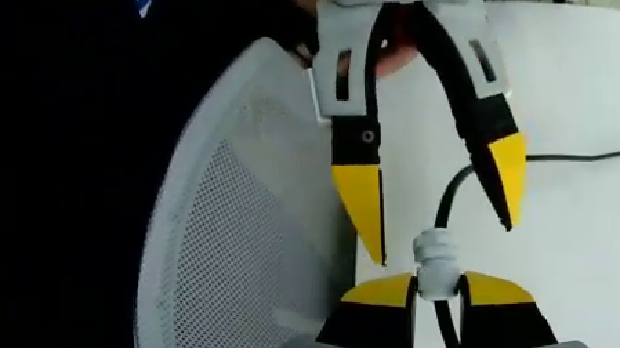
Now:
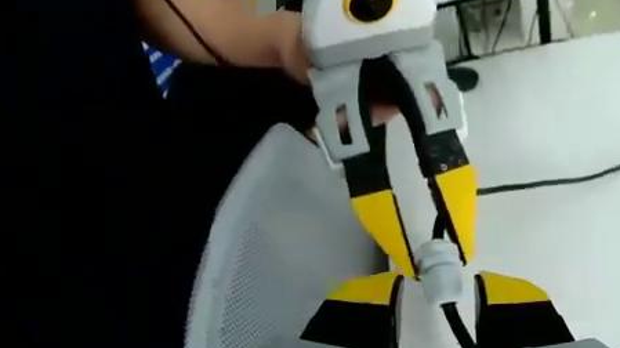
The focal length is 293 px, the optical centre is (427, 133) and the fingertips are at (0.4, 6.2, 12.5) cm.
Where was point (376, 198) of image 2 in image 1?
[360, 170]
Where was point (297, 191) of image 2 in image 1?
[272, 110]
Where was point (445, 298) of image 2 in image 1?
[440, 295]
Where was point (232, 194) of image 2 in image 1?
[200, 115]
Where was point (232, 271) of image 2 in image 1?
[194, 201]
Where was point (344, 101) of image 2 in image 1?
[351, 46]
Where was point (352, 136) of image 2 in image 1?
[350, 91]
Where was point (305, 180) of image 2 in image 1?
[282, 100]
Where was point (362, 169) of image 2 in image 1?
[352, 133]
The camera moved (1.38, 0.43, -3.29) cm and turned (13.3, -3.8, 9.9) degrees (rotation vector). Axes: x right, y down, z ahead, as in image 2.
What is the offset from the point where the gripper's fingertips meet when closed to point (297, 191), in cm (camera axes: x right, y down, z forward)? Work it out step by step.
In image 1: (272, 110)
Lens distortion: too large to triangulate
Depth ≈ 28.9 cm
Right of the camera ≈ -13.9 cm
Down from the camera ≈ 6.2 cm
From the fingertips = (right, down, depth) - fingertips = (-13.9, 6.2, 28.9) - (0.4, 6.2, 12.5) = (-14.3, 0.0, 16.4) cm
Between the fingers? no
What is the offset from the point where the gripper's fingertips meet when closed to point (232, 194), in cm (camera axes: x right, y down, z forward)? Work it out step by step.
In image 1: (200, 115)
Lens distortion: too large to triangulate
Depth ≈ 23.0 cm
Right of the camera ≈ -18.5 cm
Down from the camera ≈ 5.8 cm
From the fingertips = (right, down, depth) - fingertips = (-18.5, 5.8, 23.0) - (0.4, 6.2, 12.5) = (-18.9, -0.4, 10.5) cm
Between the fingers? no
